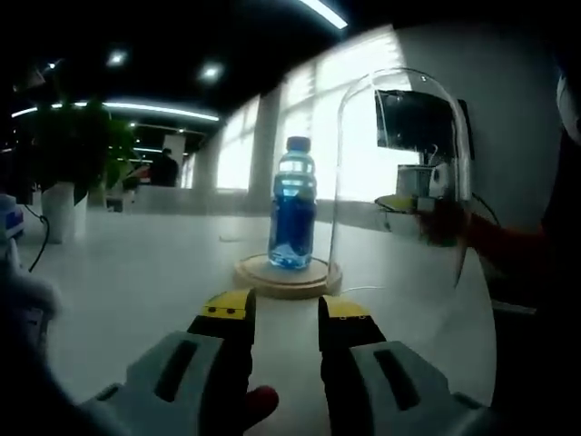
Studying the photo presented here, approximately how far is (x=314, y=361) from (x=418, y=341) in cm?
10.8

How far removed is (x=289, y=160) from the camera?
0.930 feet

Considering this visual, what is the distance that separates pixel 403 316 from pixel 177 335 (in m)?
0.23

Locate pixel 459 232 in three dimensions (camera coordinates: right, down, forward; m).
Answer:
(0.303, 0.037, 0.255)

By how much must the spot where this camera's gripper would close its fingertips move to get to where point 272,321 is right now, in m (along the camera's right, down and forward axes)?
(-0.021, 0.064, 0.053)

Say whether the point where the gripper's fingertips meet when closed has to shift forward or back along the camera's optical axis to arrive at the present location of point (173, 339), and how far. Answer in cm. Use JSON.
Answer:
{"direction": "back", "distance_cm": 7.3}

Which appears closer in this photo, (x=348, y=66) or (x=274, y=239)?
(x=274, y=239)

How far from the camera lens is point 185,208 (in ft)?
3.34

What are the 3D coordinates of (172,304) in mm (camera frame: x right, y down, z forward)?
(-140, 105, 167)

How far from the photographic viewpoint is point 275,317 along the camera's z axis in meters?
0.19

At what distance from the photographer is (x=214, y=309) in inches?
3.26

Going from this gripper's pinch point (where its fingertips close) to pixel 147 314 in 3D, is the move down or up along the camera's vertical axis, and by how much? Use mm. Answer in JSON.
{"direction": "down", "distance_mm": 56}

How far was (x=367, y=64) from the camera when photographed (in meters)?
1.34

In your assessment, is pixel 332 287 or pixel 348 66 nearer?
pixel 332 287

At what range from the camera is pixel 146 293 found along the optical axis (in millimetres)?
169

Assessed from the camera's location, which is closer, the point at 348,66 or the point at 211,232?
the point at 211,232

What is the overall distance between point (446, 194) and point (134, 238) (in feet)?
2.38

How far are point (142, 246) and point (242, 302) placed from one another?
412 millimetres

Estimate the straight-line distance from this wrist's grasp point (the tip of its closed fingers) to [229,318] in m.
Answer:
0.06

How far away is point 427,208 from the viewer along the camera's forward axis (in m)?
0.27

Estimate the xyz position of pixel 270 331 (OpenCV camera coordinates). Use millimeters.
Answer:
(-23, 115, 158)

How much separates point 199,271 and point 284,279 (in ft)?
0.49

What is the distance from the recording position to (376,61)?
1.26m

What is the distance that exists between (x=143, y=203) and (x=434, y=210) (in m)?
1.27

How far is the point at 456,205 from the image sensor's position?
0.26 meters

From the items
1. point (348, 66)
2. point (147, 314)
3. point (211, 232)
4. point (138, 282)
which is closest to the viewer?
point (147, 314)

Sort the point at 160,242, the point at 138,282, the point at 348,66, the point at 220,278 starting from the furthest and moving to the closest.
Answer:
the point at 348,66 > the point at 160,242 > the point at 220,278 > the point at 138,282
